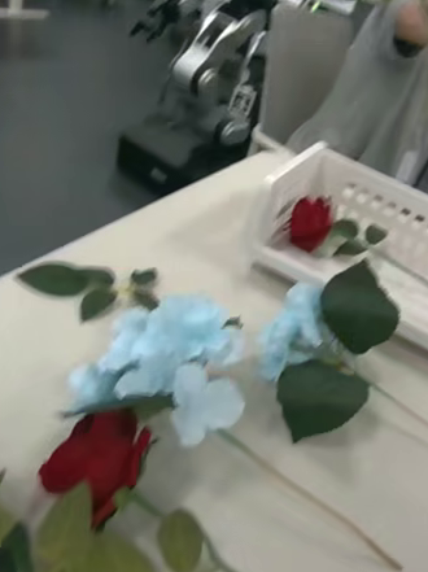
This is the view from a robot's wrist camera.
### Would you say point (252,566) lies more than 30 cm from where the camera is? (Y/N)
Y

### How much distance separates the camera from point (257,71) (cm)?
I'd estimate 203.4 cm.

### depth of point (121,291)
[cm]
Depth: 59.5 cm.

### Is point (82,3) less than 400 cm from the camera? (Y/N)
N

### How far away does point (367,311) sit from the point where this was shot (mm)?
Its depth is about 533 mm.

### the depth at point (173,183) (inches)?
The depth is 90.2 in.

